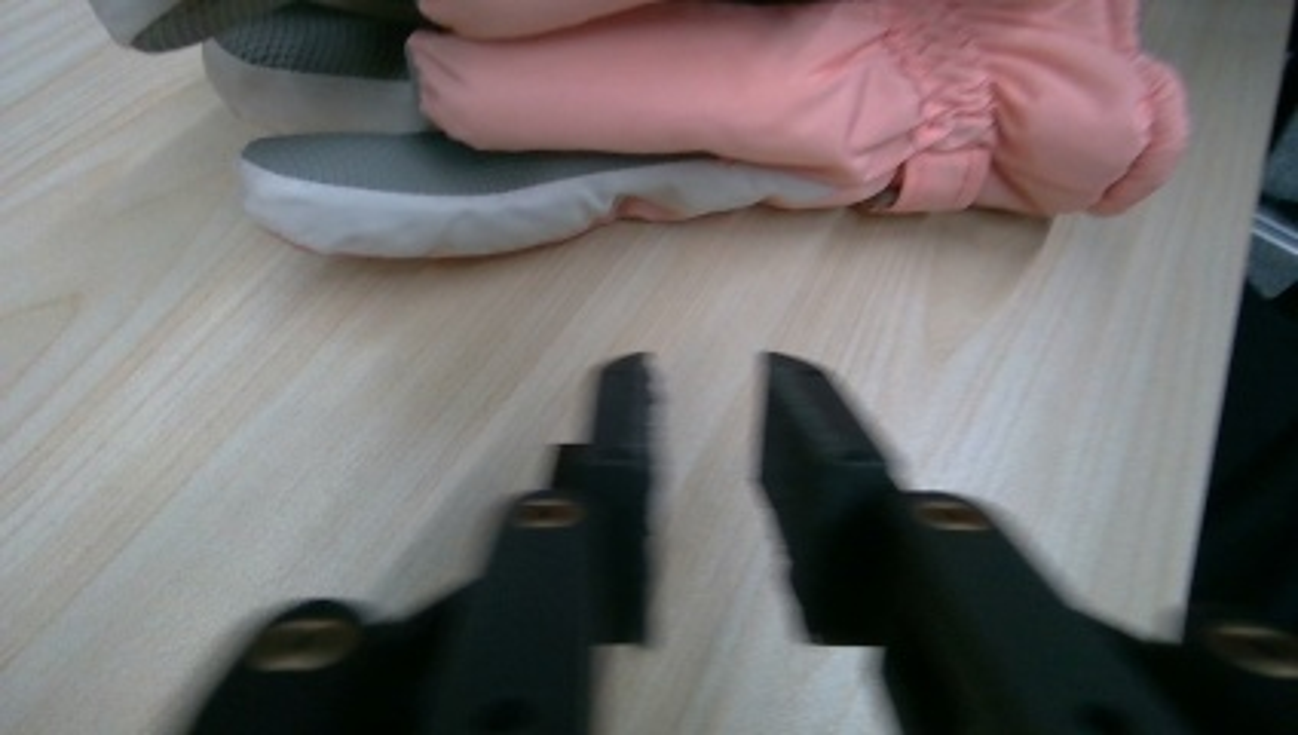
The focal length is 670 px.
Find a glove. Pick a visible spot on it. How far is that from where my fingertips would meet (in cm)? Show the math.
Where the fingertips would meet: pixel (705, 412), depth ≈ 11.4 cm
Glove: pixel (797, 105), depth ≈ 13.6 cm
Ahead = object depth − fingertip depth = 13.6 − 11.4 = 2.2 cm
Right of the fingertips ≈ 2.1 cm
Down from the fingertips ≈ -6.1 cm
Distance = √(ahead² + right² + down²) = √(2.2² + 2.1² + (-6.1)²) = 6.8 cm
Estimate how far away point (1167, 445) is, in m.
0.160
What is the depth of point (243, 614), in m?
0.119
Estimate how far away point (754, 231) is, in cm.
17.2
